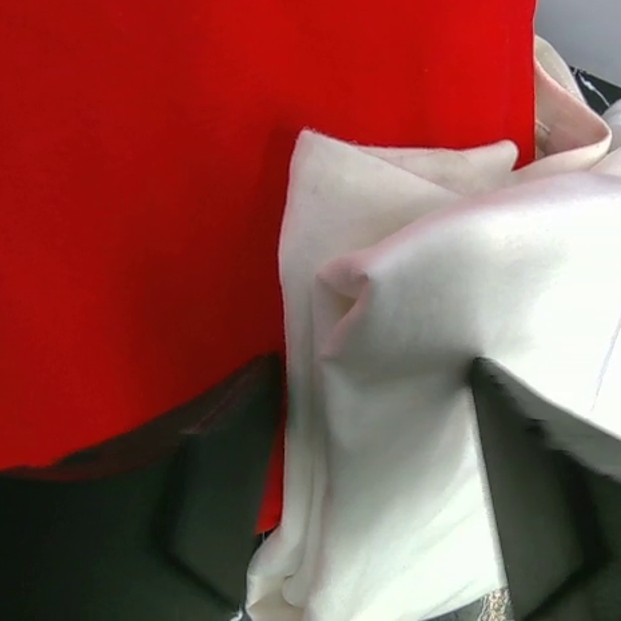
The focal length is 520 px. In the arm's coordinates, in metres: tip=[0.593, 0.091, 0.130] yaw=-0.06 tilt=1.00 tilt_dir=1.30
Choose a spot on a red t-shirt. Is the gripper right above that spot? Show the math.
Red t-shirt: at (130, 112)
Going straight down, the gripper lands at: (375, 372)
Gap right in the picture ~ -0.066 m
Gap up in the picture ~ 0.063 m
Picture right, in the arm's axes = (cos(yaw), sin(yaw)) = (cos(-0.06), sin(-0.06)) = (0.998, -0.060)
Picture up, in the arm's axes = (-sin(yaw), cos(yaw)) = (0.060, 0.998)
Move = gap right * picture right + gap up * picture up = -0.066 * (0.998, -0.060) + 0.063 * (0.060, 0.998) = (-0.062, 0.067) m
New position = tip + move = (0.593, 0.091) + (-0.062, 0.067) = (0.531, 0.158) m
Length of the move = sqrt((-0.062)**2 + 0.067**2) = 0.091 m
Lined up (within 0.02 m)? 0.091 >= 0.02, so no
